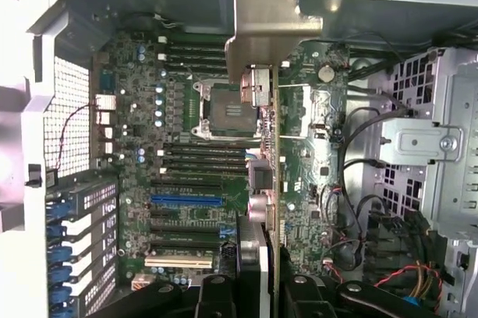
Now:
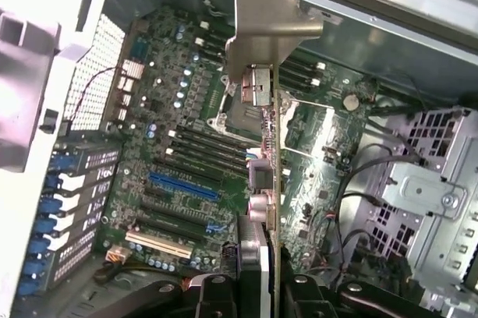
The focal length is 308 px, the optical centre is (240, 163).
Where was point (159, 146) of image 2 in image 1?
[153, 168]
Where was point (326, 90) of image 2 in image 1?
[298, 68]
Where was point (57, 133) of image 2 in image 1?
[45, 185]
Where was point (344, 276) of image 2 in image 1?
[365, 244]
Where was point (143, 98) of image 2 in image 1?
[124, 126]
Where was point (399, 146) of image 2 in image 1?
[387, 103]
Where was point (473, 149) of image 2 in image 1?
[457, 86]
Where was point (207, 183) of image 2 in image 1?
[208, 191]
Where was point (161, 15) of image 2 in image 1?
[118, 42]
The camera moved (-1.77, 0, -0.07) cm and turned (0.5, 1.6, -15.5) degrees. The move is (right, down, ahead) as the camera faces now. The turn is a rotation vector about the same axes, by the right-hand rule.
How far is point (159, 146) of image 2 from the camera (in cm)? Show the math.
In image 1: (153, 168)
Lens distortion: small
Without the rotation = (153, 168) rotated by (-0.5, -1.6, 15.5) degrees = (145, 146)
Parallax in x = 145 − 159 = -14 px
Pixels from centre = 145 − 240 = -95 px
Depth = (focal length × move right − pixels from centre × move ahead) / parallax = (308 × (-1.77) − (-95) × (-0.07)) / (-14) = (-545.16 − 6.65) / (-14) = -551.81 / (-14) = 39.4 cm
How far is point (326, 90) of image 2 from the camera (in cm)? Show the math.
In image 1: (298, 68)
Lens distortion: small
Without the rotation = (298, 68) rotated by (-0.5, -1.6, 15.5) degrees = (312, 89)
Parallax in x = 312 − 326 = -14 px
Pixels from centre = 312 − 240 = 72 px
Depth = (focal length × move right − pixels from centre × move ahead) / parallax = (308 × (-1.77) − 72 × (-0.07)) / (-14) = (-545.16 − (-5.04)) / (-14) = -540.12 / (-14) = 38.6 cm
